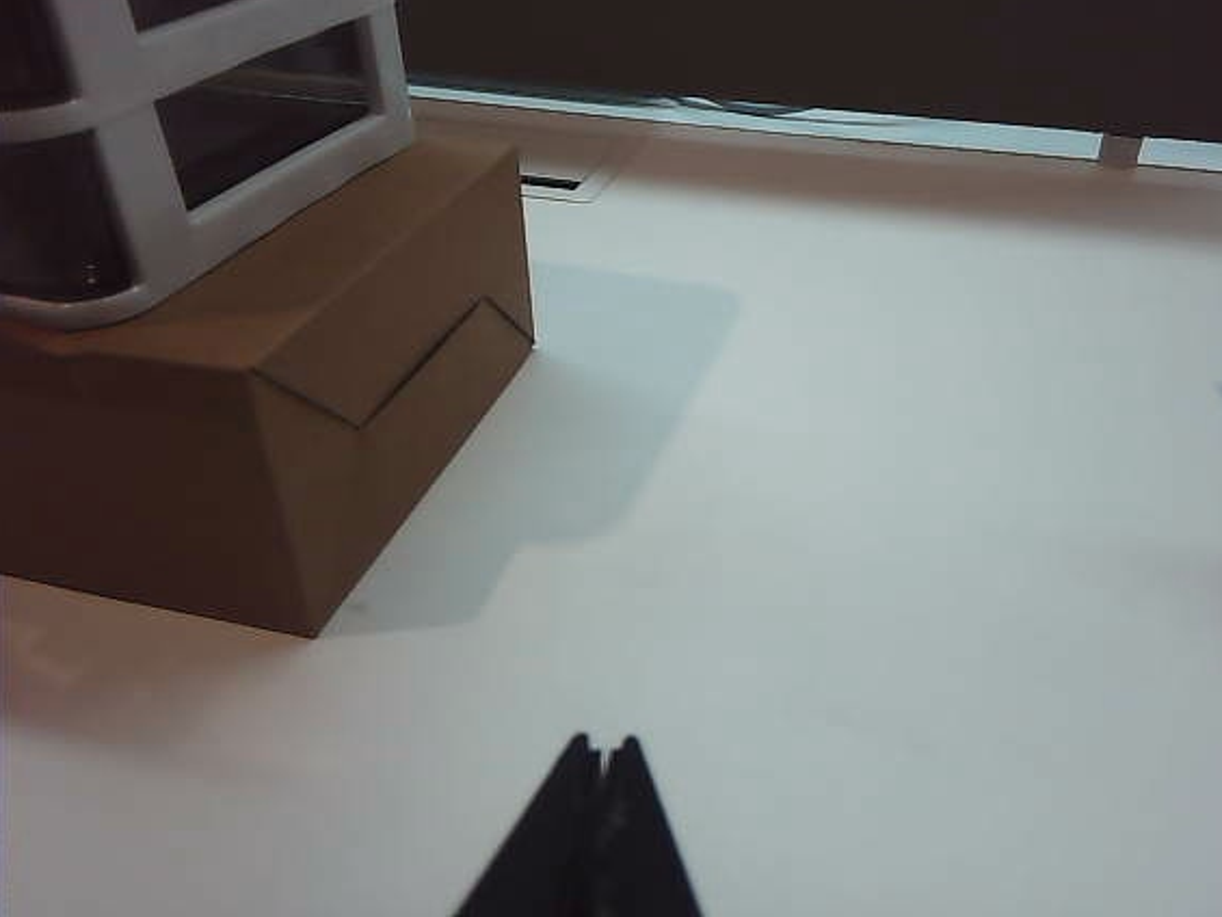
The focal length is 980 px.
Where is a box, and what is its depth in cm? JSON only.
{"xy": [280, 422], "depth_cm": 25.2}
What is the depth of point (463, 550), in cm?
31.6
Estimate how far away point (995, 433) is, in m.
0.37
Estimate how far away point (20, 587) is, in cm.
30.0
